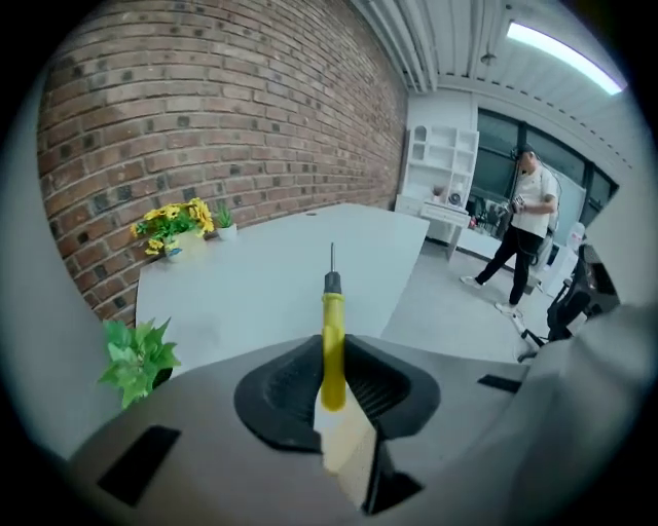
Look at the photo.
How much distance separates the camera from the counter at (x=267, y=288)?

0.284 meters

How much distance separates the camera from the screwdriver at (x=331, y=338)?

0.105 meters

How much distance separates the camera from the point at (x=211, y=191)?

0.415 meters

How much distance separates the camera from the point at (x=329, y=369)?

0.097 meters

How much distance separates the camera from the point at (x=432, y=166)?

1.795 meters

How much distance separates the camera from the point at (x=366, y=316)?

0.239 meters

